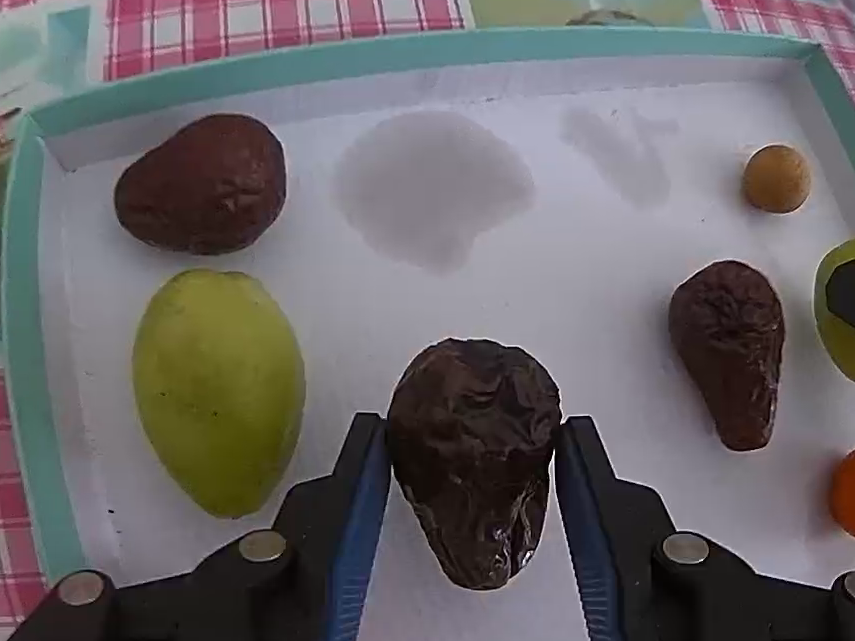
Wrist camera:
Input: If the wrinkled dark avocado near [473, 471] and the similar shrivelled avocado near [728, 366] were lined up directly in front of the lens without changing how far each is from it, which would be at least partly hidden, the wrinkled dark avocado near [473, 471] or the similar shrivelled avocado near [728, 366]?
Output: the similar shrivelled avocado
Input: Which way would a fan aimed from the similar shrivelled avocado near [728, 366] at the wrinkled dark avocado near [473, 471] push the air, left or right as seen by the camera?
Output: left
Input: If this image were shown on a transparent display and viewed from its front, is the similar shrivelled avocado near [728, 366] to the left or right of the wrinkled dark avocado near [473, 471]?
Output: right
